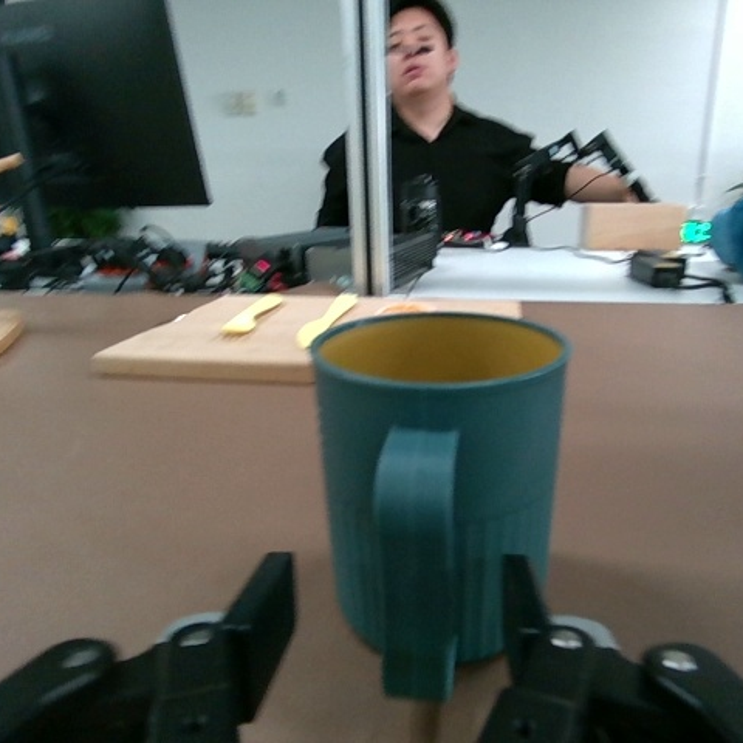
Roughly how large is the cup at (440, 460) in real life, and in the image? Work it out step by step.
True size ≈ 12.7 cm
Edge pixels: (440, 313), (440, 698)
Size in the image = 698 - 313 = 385 px
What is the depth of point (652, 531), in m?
0.261
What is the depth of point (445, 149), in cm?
158.9
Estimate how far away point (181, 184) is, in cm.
99.0
